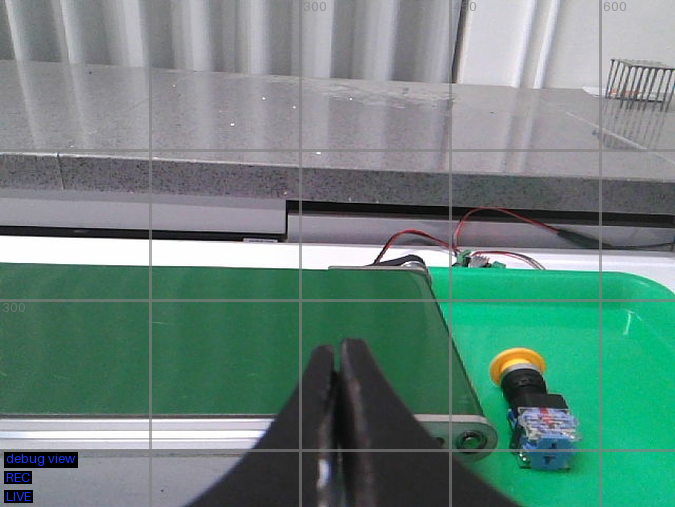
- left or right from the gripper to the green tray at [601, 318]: right
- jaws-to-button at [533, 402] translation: right 4.7 inches, down 5.5 inches, forward 6.9 inches
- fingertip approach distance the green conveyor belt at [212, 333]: 6.9 inches
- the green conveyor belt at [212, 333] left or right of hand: left
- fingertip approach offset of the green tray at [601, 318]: 12.6 inches
